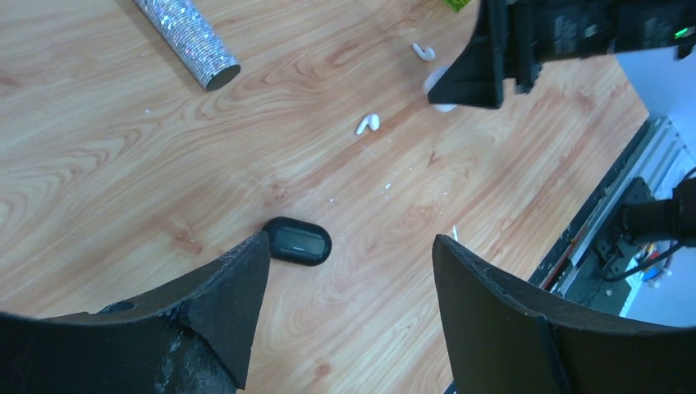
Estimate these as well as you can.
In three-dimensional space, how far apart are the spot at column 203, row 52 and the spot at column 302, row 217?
17.0 centimetres
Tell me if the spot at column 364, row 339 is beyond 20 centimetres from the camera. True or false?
true
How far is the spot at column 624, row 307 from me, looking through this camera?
52.7 centimetres
